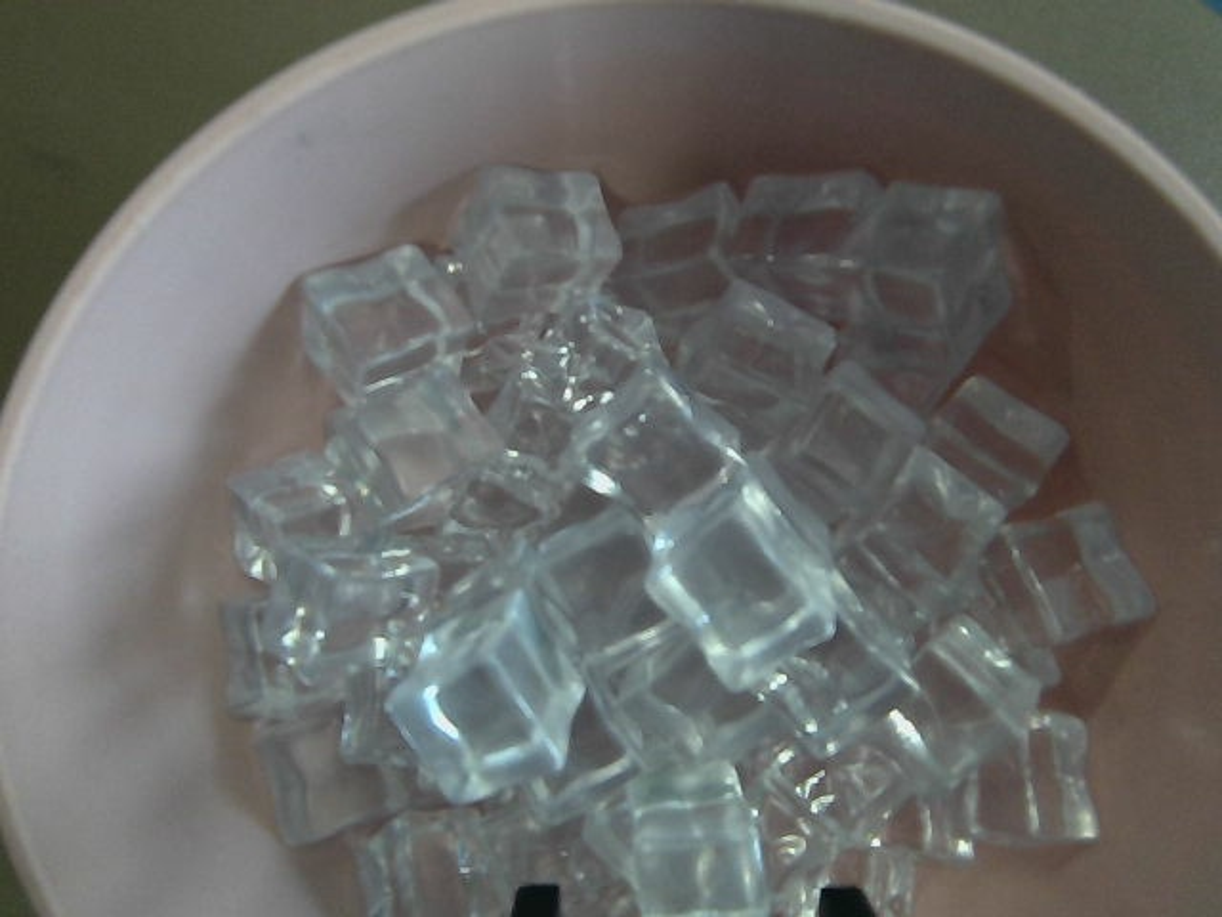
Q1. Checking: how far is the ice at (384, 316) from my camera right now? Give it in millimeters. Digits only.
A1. 163

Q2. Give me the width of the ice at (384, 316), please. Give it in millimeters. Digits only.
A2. 30

